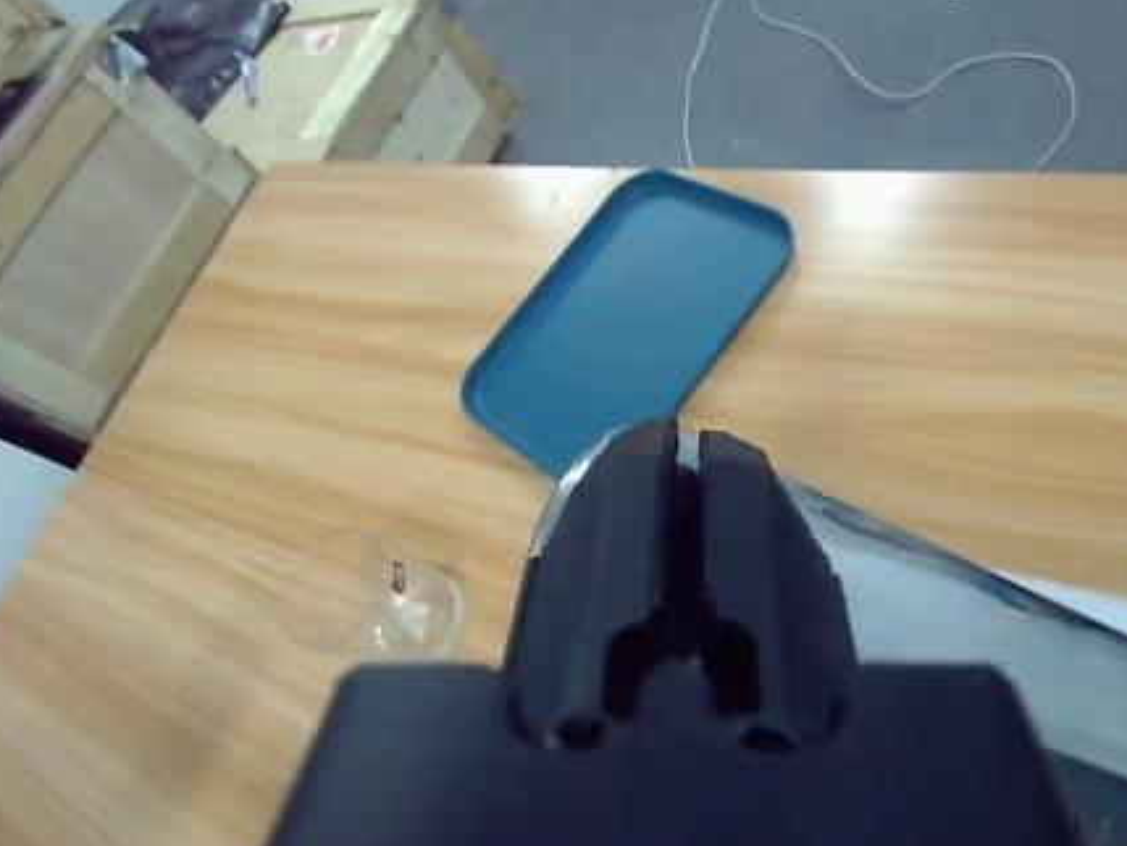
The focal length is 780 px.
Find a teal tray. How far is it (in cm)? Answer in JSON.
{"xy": [623, 313], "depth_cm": 55.4}
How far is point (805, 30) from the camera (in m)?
1.71
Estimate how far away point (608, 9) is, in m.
2.00
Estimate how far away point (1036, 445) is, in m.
0.41
